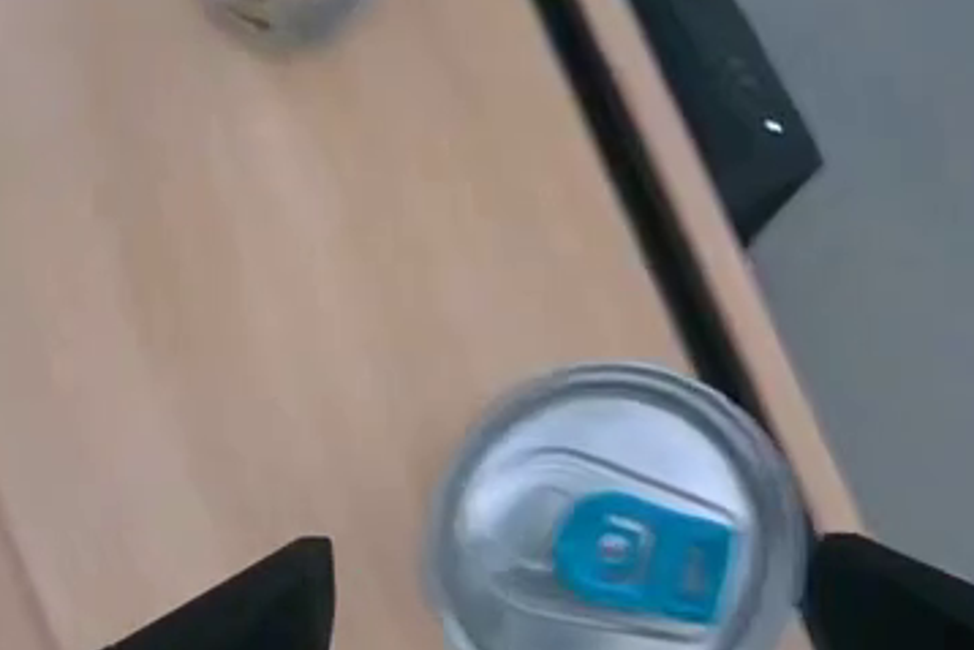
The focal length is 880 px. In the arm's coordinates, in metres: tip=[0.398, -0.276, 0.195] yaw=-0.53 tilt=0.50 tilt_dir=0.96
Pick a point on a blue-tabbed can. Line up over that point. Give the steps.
Blue-tabbed can: at (621, 553)
Going straight down, the gripper lands at: (576, 564)
Offset right in the picture ≈ 0.006 m
Offset up in the picture ≈ 0.001 m
Picture right, in the arm's axes = (cos(yaw), sin(yaw)) = (cos(-0.53), sin(-0.53)) = (0.863, -0.506)
Picture up, in the arm's axes = (-sin(yaw), cos(yaw)) = (0.506, 0.863)
Move = offset right * picture right + offset up * picture up = 0.006 * (0.863, -0.506) + 0.001 * (0.506, 0.863) = (0.006, -0.002) m
Goal = tip + move = (0.398, -0.276) + (0.006, -0.002) = (0.404, -0.278) m
Distance to move = sqrt(0.006^2 + (-0.002)^2) = 0.006 m
Already lined up (within 0.02 m)? 0.006 < 0.02, so yes
